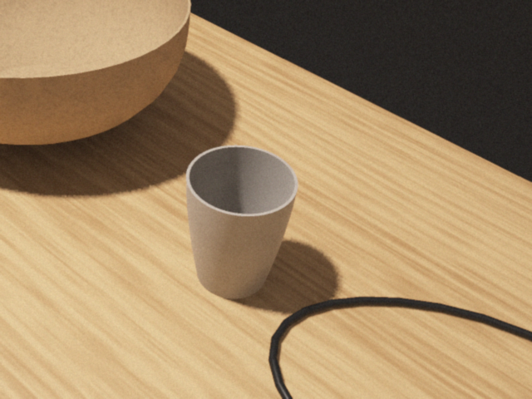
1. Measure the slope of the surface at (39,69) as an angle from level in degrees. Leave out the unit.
0
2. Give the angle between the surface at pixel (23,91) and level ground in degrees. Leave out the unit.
89
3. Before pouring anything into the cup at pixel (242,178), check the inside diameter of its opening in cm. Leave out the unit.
6.7
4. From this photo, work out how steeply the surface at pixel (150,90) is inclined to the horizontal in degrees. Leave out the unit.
74
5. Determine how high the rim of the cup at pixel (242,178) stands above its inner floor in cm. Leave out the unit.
8.3
